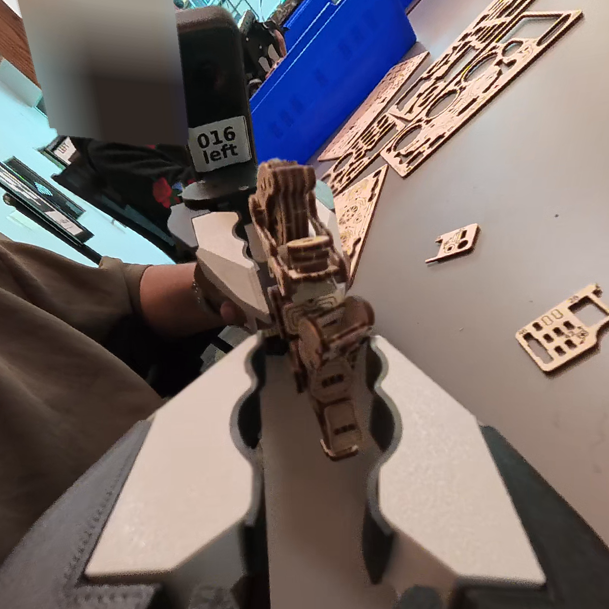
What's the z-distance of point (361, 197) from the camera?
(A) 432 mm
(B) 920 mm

A

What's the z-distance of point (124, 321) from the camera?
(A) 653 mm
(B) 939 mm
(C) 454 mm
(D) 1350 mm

C

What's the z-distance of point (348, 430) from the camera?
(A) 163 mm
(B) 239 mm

A

